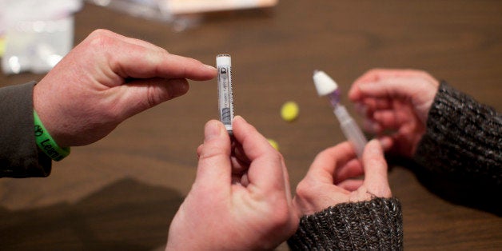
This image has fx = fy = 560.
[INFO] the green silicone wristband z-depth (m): 0.52
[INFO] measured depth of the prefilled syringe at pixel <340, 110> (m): 0.62
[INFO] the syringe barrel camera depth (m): 0.62
